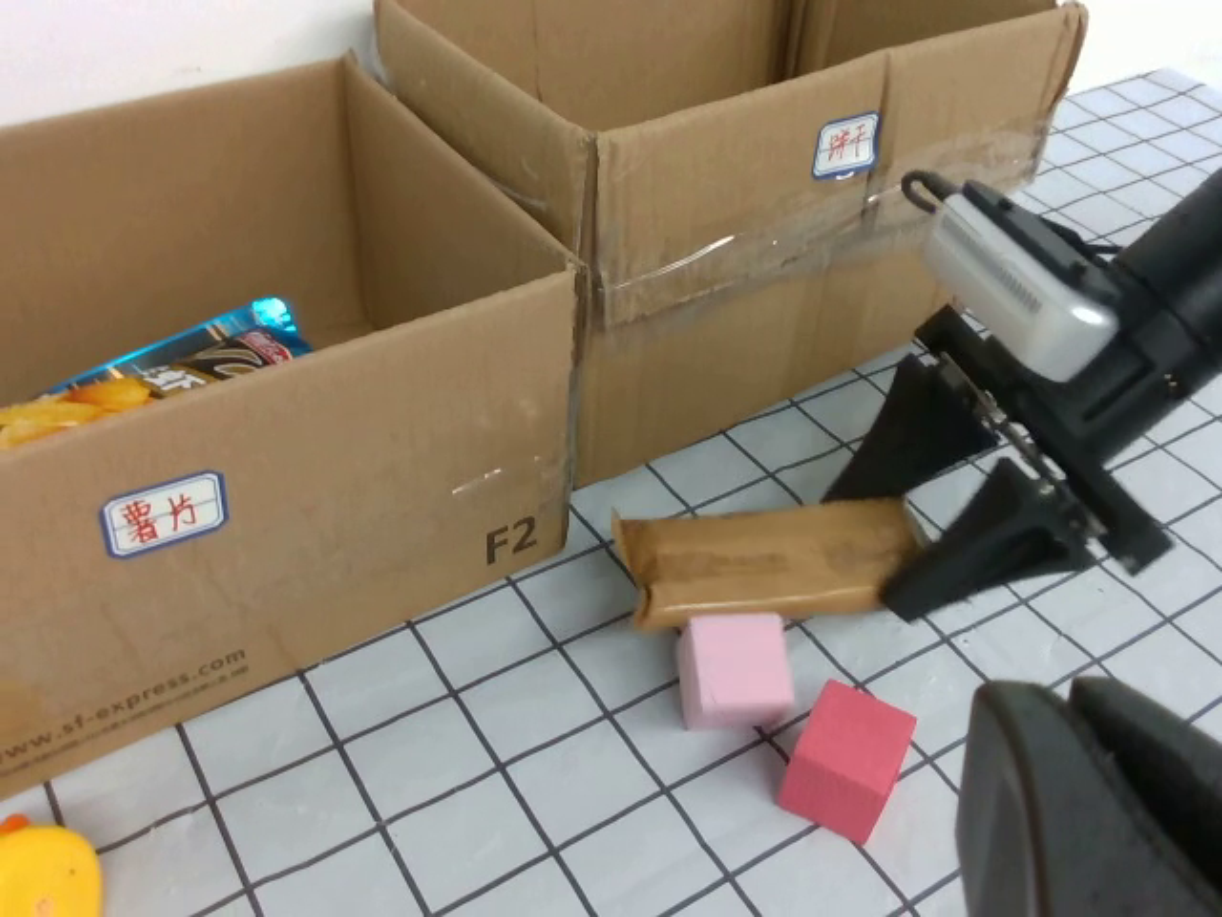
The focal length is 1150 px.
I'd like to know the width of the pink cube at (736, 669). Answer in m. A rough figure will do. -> 0.04m.
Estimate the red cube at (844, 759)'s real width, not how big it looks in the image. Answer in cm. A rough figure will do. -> 3cm.
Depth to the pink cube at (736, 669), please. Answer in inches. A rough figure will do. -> 17in.
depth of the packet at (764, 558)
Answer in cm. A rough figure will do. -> 46cm.
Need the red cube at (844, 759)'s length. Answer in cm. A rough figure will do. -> 5cm.
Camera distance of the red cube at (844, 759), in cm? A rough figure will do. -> 40cm.
